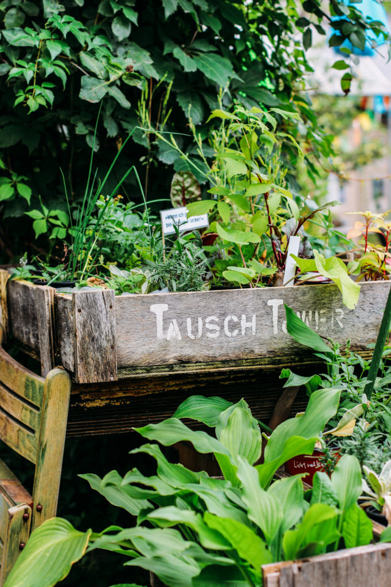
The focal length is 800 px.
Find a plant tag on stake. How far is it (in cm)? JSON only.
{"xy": [290, 261], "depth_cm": 184.6}
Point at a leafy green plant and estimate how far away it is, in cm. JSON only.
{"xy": [178, 266], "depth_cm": 179.3}
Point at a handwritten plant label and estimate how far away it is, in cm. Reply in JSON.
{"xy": [181, 220], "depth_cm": 206.4}
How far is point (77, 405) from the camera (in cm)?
172.7
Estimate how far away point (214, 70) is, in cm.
234.1
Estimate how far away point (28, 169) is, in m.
2.446
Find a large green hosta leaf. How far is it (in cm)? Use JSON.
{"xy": [298, 433], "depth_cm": 154.1}
